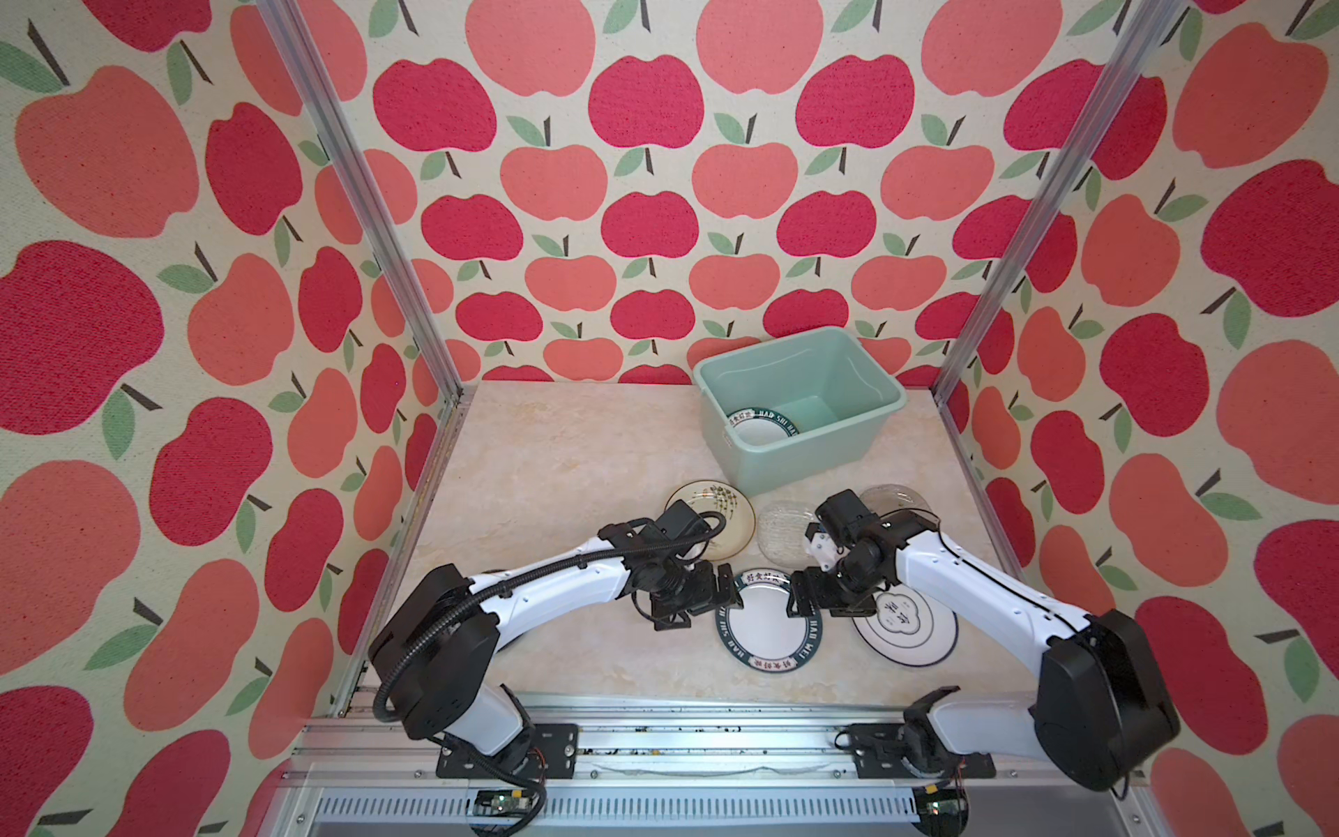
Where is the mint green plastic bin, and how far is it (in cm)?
(798, 409), 115.4 cm
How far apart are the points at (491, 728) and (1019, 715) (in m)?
0.566
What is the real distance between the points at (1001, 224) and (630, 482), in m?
0.869
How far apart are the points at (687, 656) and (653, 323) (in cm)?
68.8
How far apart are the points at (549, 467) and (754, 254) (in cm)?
61.5
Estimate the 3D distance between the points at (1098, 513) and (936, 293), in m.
0.514
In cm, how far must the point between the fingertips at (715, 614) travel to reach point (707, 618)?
8.4
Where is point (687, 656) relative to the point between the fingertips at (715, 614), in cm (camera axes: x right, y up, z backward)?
-4.3, -8.2, -3.6
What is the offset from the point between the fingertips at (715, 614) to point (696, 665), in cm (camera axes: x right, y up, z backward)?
-3.0, -9.2, -2.4
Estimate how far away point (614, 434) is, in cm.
115.0
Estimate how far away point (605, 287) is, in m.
1.066
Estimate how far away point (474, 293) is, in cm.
106.9
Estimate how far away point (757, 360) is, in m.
1.066
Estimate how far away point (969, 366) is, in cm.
116.6
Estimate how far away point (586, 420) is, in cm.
118.1
